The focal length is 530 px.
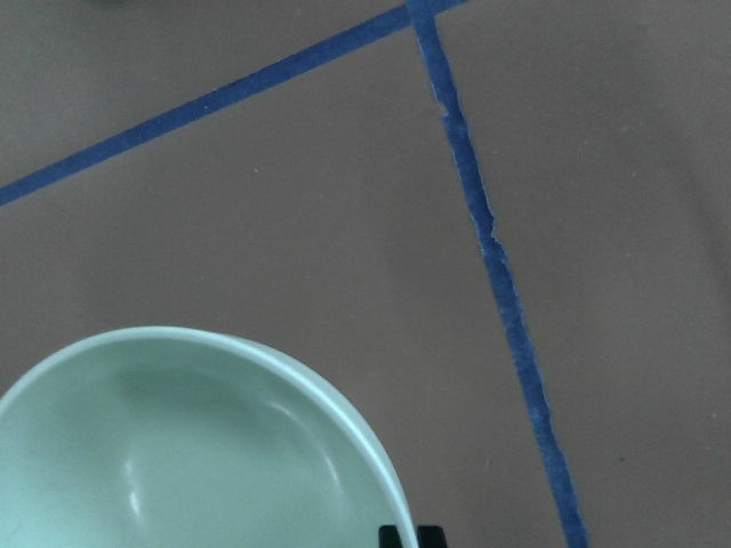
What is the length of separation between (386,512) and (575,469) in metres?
0.095

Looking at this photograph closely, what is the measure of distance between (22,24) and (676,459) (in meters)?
0.396

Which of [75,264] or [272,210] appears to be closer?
[272,210]

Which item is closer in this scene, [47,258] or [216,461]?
[216,461]

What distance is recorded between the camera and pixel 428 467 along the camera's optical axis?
25.5 centimetres

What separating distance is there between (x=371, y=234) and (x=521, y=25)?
0.109m

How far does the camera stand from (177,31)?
266 mm

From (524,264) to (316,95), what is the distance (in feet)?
0.405

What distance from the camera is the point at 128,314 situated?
0.296m

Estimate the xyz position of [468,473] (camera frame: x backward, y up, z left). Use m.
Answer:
(-0.250, -0.095, -0.048)

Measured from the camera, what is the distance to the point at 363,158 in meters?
0.246

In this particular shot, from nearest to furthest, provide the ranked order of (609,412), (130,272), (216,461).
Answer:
1. (216,461)
2. (609,412)
3. (130,272)

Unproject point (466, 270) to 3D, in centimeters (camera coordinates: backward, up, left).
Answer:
(-23.8, 0.1, -4.5)

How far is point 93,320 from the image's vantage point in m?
0.304

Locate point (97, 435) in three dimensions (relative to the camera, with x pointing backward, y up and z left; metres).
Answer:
(-0.196, -0.061, 0.100)

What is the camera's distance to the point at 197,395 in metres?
0.197

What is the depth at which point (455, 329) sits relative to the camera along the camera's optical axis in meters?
0.243

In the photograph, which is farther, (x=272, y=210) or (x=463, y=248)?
(x=272, y=210)

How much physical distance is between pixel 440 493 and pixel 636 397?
100mm

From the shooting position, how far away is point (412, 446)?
0.256 metres

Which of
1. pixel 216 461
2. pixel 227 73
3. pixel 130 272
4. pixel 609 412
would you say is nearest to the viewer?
pixel 216 461

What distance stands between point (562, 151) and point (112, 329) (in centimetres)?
25.4

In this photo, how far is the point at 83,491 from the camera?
7.73 inches
